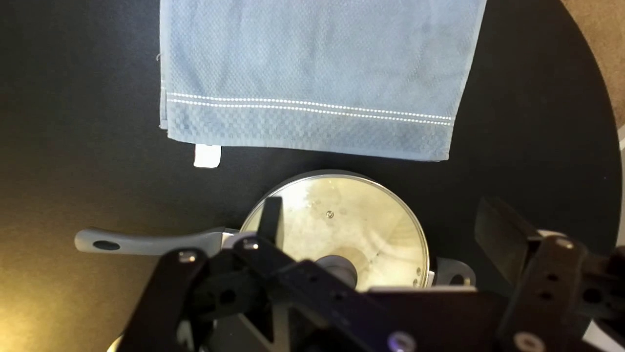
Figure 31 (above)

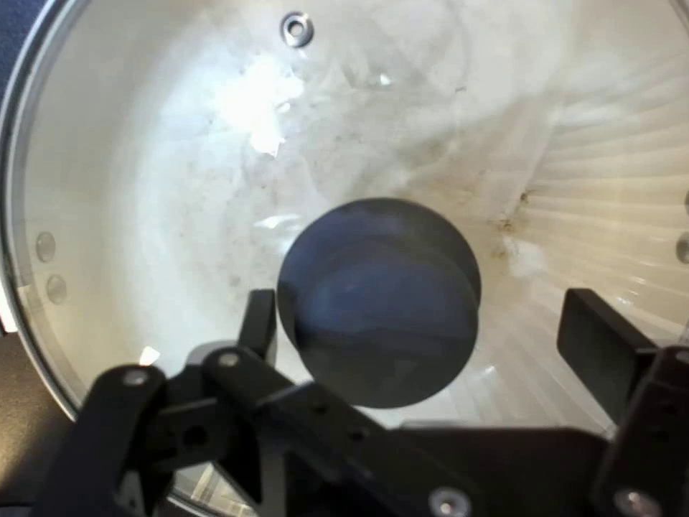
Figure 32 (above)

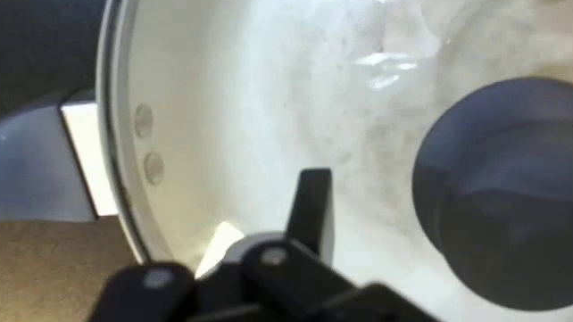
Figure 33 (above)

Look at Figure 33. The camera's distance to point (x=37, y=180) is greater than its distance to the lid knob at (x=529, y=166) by 9.7 cm.
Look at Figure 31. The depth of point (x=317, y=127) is 52.1 cm.
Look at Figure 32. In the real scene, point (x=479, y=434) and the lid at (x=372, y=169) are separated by 17.2 cm, point to point.
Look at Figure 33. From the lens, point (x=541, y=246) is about 16.3 cm away.
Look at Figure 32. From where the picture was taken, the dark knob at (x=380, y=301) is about 15.4 cm away.
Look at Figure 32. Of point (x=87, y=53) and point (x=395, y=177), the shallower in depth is point (x=87, y=53).
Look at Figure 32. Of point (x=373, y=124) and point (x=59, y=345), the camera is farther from point (x=373, y=124).
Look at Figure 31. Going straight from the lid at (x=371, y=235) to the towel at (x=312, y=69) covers 24.4 cm.
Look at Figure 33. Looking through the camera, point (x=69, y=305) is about 36.4 cm away.
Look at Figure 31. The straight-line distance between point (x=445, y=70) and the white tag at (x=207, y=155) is 36.6 cm.
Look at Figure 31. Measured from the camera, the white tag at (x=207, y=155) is 52.4 cm away.
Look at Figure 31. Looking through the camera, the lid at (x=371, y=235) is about 48.7 cm away.
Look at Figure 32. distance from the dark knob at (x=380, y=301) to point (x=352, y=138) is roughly 11.6 cm
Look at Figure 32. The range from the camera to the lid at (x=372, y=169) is 25.1 cm.
